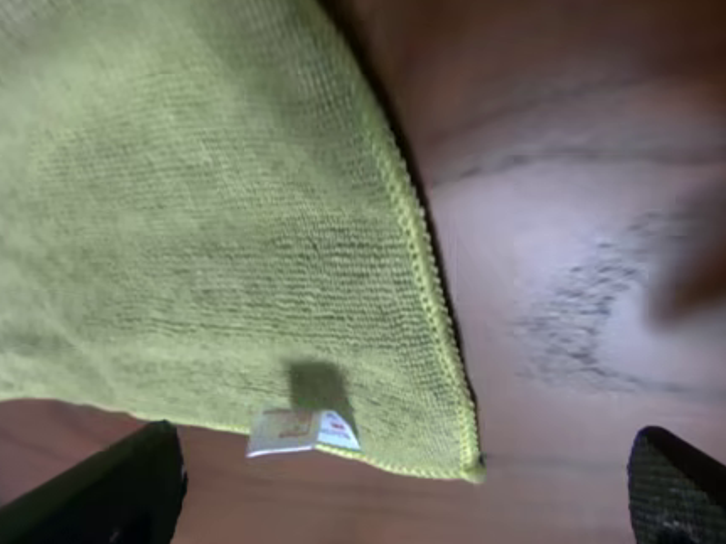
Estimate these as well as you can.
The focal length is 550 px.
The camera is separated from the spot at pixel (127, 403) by 21.6 cm.
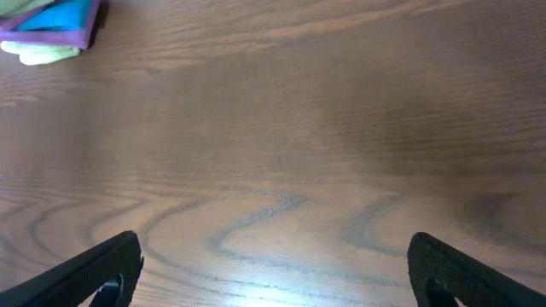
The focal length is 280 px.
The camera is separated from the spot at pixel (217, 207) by 29.1 cm.
